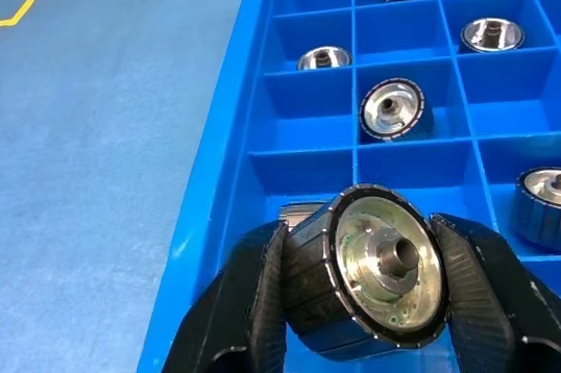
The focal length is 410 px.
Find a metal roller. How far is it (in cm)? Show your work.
Location: (365, 289)
Edge pixels: (345, 189), (375, 354)
Apparent size = sqrt((375 - 345)^2 + (354 - 189)^2) = 168 px
Actual size: about 3.6 cm
Depth = focal length * actual size / apparent size = 410 * 3.6 / 168 = 8.8 cm
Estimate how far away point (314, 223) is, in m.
0.093
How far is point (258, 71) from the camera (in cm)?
20.0
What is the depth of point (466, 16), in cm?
22.6
